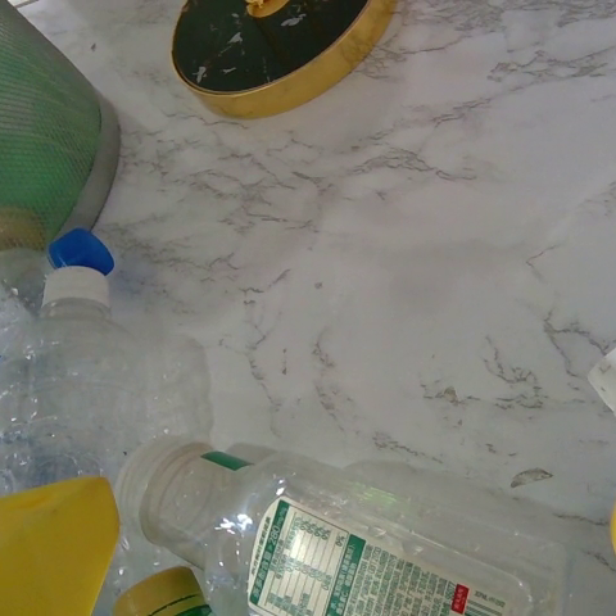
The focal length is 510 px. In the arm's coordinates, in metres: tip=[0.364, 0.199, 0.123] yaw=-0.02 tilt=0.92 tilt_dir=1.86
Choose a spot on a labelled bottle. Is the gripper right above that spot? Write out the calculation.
Labelled bottle: pixel (375, 552)
Where the gripper would land: (434, 518)
Offset right in the picture ~ -0.016 m
Offset up in the picture ~ -0.008 m
Picture right, in the arm's axes = (cos(yaw), sin(yaw)) = (cos(-0.02), sin(-0.02)) = (1.000, -0.020)
Picture up, in the arm's axes = (-sin(yaw), cos(yaw)) = (0.020, 1.000)
Move = offset right * picture right + offset up * picture up = -0.016 * (1.000, -0.020) + (-0.008) * (0.020, 1.000) = (-0.016, -0.008) m
Goal = tip + move = (0.364, 0.199) + (-0.016, -0.008) = (0.348, 0.191) m
Distance to move = sqrt((-0.016)**2 + (-0.008)**2) = 0.018 m
Lined up (within 0.02 m)? 0.018 < 0.02, so yes
